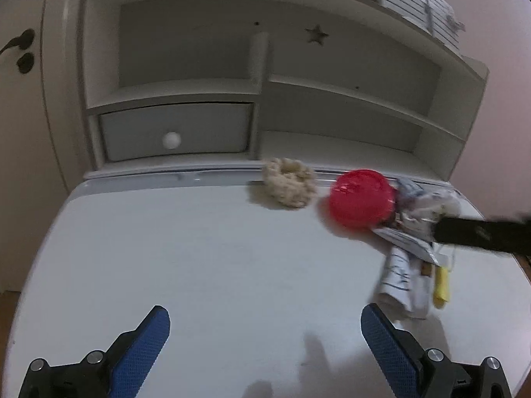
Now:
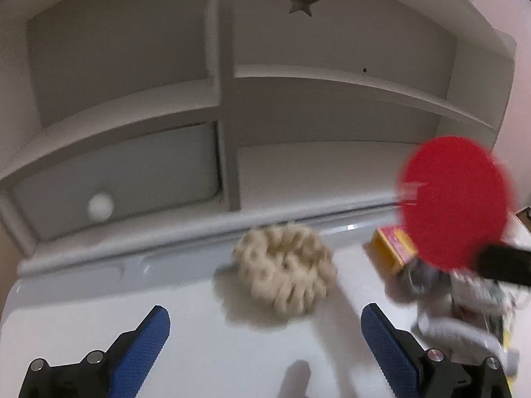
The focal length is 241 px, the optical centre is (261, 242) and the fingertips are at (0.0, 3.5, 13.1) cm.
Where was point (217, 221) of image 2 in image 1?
[246, 162]
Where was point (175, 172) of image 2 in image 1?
[221, 131]
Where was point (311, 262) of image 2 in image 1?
[302, 181]
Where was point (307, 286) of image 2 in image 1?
[302, 190]
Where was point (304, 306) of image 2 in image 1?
[295, 201]
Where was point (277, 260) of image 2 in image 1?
[283, 177]
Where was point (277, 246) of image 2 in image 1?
[283, 171]
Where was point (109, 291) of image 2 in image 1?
[170, 186]
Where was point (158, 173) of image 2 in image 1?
[210, 128]
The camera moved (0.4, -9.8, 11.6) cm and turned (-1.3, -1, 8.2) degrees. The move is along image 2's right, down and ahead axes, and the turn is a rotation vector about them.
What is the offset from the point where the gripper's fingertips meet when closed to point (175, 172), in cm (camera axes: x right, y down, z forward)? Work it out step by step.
Match in image 1: (221, 131)
Lens distortion: too large to triangulate
Depth ≈ 20.8 cm
Right of the camera ≈ -8.1 cm
Down from the camera ≈ -6.5 cm
Offset = (right, down, depth) - fingertips = (-8.1, -6.5, 20.8) - (0.0, 3.5, 13.1) = (-8.1, -10.0, 7.7) cm
If I closed now, would that point be between the fingertips? no
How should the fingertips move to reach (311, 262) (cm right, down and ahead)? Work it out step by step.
Match in image 1: (302, 181)
Lens distortion: small
With the camera's turn undone = (302, 181) rotated by (1.3, 1, -8.2) degrees = (297, 169)
Shift in y = 169 - 262 = -93 px
Pixels from centre = 169 - 242 = -73 px
Depth = (focal length × move down - pixels from centre × move ahead) / shift = (241 × (-9.8) - (-73) × 11.6) / (-93) = (-2361.8 - (-846.8)) / (-93) = -1515 / (-93) = 16.3 cm
Right of the camera = (x - centre x) × depth / focal length = (311 - 261) × 16.3 / 241 = 3.4 cm
Down from the camera = (y - centre y) × depth / focal length = (262 - 242) × 16.3 / 241 = 1.4 cm
Offset = (right, down, depth) - fingertips = (3.4, 1.4, 16.3) - (0.0, 3.5, 13.1) = (3.4, -2.1, 3.2) cm
If I closed now, would that point be between the fingertips? no
